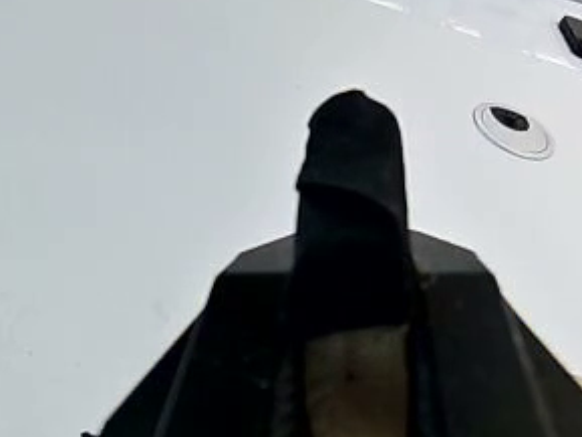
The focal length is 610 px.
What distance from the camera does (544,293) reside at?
0.945ft

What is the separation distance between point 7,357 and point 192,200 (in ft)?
0.321

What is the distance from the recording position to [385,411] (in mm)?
74

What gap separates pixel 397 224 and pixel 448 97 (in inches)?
14.19

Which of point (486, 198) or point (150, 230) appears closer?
point (150, 230)

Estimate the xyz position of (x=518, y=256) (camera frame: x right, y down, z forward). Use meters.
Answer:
(0.117, 0.020, 0.302)

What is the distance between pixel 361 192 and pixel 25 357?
0.552 ft

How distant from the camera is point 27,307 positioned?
21.5cm

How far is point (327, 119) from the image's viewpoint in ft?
0.269

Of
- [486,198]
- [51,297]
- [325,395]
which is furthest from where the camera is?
[486,198]

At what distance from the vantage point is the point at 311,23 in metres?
0.428

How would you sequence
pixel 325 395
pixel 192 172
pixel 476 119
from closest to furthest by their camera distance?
pixel 325 395
pixel 192 172
pixel 476 119

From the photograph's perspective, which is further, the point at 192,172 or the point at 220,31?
the point at 220,31

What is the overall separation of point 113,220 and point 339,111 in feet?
0.608

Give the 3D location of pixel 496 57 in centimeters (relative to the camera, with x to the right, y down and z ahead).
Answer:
(16.7, -13.1, 47.8)

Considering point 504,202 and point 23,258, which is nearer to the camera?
point 23,258

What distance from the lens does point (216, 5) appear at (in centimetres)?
40.7

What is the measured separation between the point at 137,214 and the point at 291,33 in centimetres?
20.5

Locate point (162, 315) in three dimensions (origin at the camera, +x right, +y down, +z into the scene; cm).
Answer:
(-4.6, 3.5, 22.6)

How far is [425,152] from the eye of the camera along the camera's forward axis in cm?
34.8

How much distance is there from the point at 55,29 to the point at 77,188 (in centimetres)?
12.2

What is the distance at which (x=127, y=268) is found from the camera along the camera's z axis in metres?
0.237

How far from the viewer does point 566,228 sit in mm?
332
